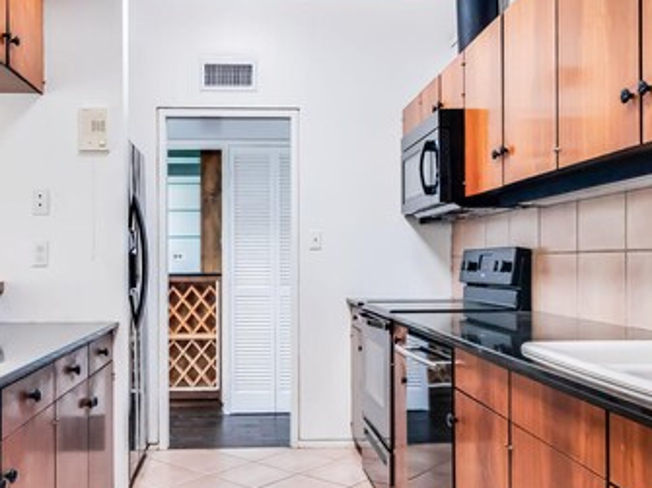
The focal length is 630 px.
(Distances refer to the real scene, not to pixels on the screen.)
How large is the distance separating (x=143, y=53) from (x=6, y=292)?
1630 millimetres

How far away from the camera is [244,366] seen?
171 inches

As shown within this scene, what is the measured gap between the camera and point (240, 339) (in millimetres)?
4348

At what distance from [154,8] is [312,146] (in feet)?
3.81

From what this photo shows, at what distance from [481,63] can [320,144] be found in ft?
4.30

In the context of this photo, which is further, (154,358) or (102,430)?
(154,358)

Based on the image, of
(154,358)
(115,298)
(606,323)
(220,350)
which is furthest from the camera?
(220,350)

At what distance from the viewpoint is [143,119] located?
3484mm

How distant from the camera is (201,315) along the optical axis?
4639 millimetres

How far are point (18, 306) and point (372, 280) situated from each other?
1.90m

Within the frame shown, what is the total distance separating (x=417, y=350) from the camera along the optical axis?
214 centimetres

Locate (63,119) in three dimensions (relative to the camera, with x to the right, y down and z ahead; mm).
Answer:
(-1093, -515, 2569)

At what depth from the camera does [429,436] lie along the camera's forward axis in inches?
80.0

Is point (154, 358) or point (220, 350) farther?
point (220, 350)

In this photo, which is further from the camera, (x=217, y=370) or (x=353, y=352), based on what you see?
(x=217, y=370)

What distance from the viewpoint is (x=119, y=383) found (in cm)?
259

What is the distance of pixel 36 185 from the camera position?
8.34ft

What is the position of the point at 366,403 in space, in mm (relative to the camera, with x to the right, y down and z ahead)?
(186, 753, 2954)

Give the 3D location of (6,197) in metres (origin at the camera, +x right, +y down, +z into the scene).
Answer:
(-1.32, -0.19, 2.52)

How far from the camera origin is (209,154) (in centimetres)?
472

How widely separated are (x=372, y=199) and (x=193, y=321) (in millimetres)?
1809

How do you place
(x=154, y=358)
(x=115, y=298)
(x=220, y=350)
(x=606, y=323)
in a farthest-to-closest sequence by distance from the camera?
(x=220, y=350)
(x=154, y=358)
(x=115, y=298)
(x=606, y=323)

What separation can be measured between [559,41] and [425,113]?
132cm
